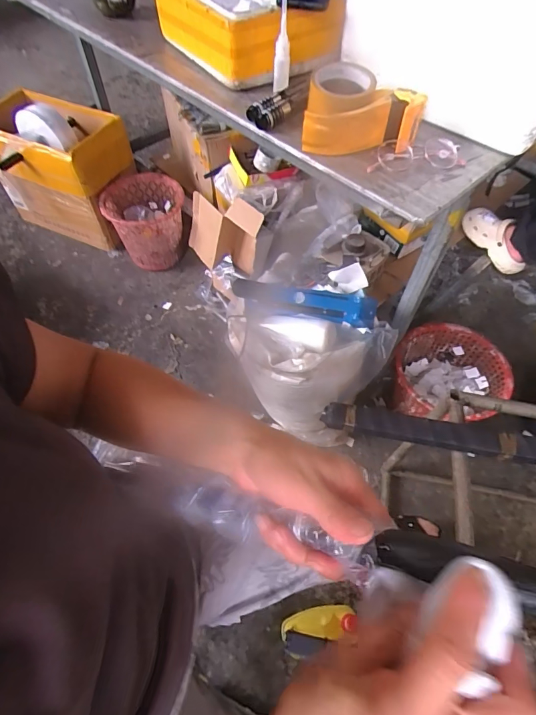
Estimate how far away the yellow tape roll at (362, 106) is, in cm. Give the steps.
Edges: (305, 108), (425, 108)
Actual size ≈ 17.7 cm
Size in the image = 425 - 305 = 120 px
Focal length ≈ 400 px
Depth = focal length · actual size / size in the image = 400 · 17.7 / 120 = 59.0 cm
